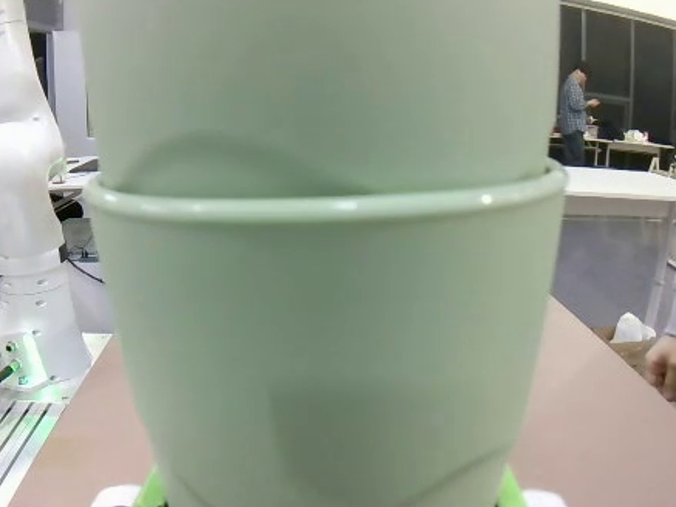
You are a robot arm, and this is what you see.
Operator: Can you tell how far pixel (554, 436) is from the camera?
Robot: Its depth is about 45.0 cm.
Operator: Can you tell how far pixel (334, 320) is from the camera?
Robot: Its depth is about 6.1 cm.
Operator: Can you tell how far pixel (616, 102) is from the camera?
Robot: Its depth is about 625.3 cm.
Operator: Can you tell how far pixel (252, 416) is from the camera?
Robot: Its depth is about 6.7 cm.
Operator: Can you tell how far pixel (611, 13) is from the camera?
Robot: Its depth is about 587.9 cm.
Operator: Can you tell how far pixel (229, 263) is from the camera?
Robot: Its depth is about 5.9 cm.
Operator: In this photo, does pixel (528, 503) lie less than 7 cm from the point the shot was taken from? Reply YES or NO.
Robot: NO
